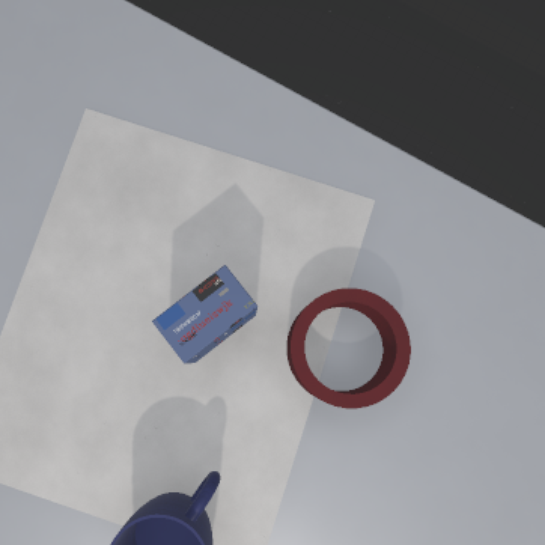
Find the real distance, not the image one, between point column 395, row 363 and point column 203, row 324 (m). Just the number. 0.164
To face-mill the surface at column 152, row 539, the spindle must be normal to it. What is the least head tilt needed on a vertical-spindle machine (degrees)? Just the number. 0
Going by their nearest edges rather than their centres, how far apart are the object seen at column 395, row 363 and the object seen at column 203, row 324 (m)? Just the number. 0.034
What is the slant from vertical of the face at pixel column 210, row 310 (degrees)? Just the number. 90
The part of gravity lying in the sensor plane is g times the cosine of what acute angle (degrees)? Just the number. 81
